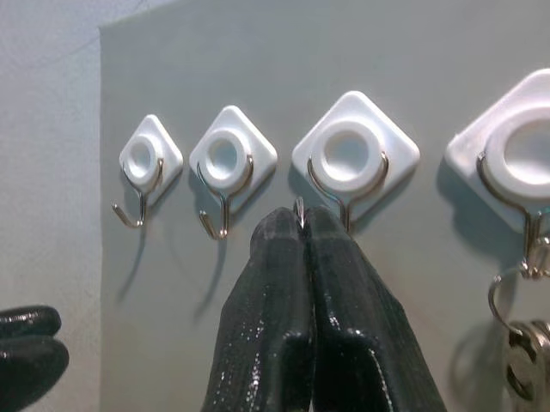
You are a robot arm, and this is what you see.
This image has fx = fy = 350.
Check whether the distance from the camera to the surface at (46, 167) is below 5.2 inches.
No.
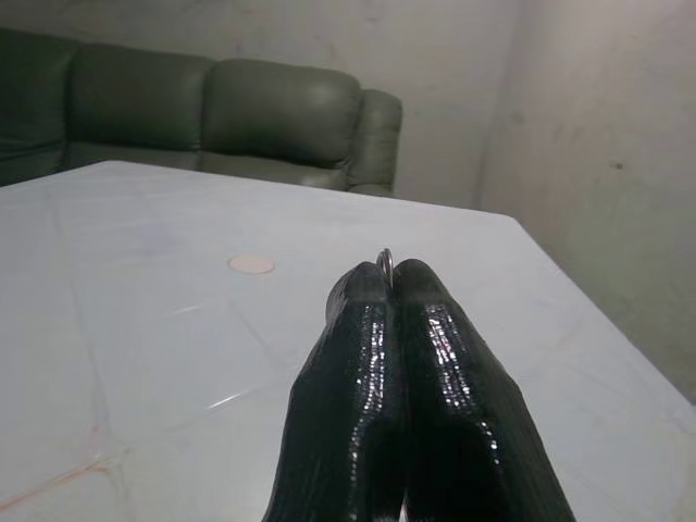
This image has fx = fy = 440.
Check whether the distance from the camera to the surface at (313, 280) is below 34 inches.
Yes.
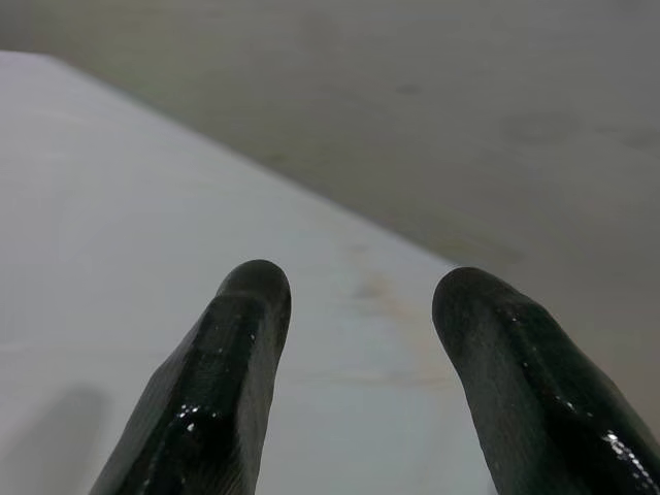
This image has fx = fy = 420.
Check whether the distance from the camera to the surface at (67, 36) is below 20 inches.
No.
